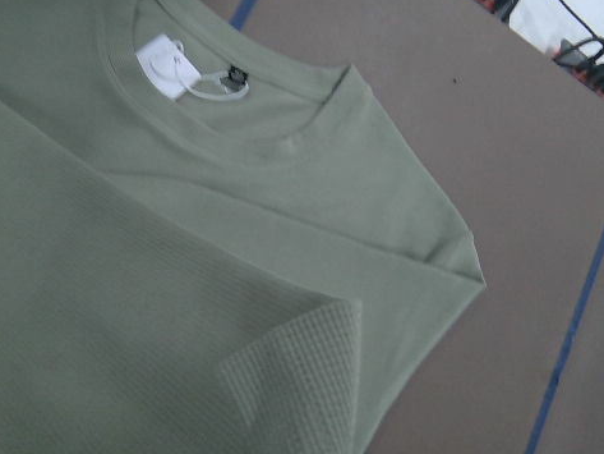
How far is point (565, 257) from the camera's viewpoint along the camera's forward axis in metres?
0.557

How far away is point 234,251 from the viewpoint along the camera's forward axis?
1.405ft

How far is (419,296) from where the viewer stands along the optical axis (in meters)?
0.490

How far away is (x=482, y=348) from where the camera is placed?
51.2 cm

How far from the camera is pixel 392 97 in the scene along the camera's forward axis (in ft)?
1.621

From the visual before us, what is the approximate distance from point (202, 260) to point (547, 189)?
0.401 meters

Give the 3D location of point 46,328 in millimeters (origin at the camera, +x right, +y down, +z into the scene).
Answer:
(-124, 49, 283)

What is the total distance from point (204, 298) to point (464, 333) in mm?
317

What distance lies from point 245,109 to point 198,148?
1.91 inches

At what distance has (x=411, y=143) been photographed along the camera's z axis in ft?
1.636

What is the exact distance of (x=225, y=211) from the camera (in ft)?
1.402

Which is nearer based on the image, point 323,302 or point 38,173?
point 323,302

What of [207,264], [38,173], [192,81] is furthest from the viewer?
[192,81]

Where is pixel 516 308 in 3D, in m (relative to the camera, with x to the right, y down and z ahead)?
(0.189, 0.072, 0.531)

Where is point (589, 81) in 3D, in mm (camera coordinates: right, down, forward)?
(313, -159, 660)

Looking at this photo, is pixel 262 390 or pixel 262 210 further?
pixel 262 210

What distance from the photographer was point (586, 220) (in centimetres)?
57.1

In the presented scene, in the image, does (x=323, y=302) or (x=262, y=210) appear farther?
(x=262, y=210)

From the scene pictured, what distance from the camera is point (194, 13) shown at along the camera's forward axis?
0.430 meters

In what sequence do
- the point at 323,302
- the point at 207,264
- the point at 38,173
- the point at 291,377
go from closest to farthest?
the point at 291,377 → the point at 323,302 → the point at 207,264 → the point at 38,173

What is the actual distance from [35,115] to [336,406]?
305 millimetres

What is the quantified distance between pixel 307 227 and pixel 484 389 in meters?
0.213

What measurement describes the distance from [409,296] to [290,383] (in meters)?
0.323
